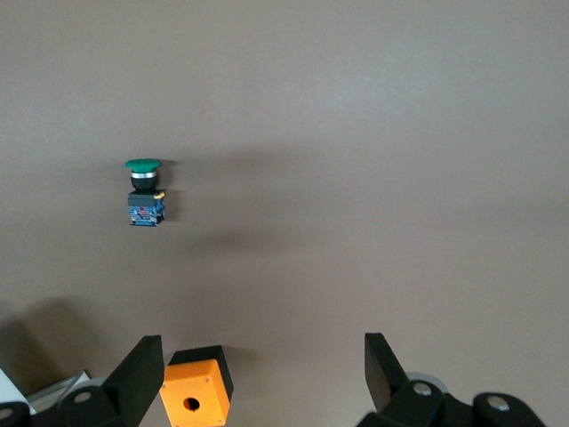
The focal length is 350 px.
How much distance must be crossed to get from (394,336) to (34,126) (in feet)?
1.756

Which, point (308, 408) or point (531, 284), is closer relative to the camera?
point (531, 284)

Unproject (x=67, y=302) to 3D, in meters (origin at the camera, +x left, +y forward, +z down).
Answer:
(0.307, 0.476, 0.123)

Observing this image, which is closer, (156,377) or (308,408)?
(156,377)

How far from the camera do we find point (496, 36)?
371 mm

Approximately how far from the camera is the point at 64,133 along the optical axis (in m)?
0.419

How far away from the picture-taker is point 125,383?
0.376 ft

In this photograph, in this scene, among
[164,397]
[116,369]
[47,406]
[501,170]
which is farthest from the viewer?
[47,406]

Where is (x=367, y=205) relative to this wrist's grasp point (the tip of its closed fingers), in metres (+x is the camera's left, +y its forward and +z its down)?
(-0.111, 0.261, -0.071)

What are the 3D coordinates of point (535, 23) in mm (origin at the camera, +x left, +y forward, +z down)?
(-267, 367, -205)

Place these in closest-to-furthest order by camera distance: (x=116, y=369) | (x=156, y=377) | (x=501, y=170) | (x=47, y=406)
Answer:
1. (x=116, y=369)
2. (x=156, y=377)
3. (x=501, y=170)
4. (x=47, y=406)

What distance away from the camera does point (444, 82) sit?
0.385 metres

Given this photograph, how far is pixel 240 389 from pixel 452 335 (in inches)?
12.13

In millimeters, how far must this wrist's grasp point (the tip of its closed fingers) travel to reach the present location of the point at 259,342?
339

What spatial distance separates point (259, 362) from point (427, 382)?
419 mm

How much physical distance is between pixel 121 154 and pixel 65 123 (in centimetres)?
7.6

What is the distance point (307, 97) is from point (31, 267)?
1.415 ft

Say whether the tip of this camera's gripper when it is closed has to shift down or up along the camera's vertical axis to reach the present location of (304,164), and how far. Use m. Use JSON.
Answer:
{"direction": "up", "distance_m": 0.121}

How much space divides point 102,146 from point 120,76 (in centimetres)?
8.7

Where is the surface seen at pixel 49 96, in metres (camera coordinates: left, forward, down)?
(0.284, 0.408, -0.142)

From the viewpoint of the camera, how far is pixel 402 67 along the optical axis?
0.383m

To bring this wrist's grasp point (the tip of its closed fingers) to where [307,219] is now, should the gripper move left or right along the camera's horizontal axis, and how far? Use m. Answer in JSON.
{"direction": "right", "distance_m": 0.037}

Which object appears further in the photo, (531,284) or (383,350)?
(531,284)

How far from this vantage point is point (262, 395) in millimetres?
502

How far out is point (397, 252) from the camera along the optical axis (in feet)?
1.437

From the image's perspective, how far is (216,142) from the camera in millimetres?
414

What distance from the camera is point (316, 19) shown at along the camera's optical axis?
37.5cm
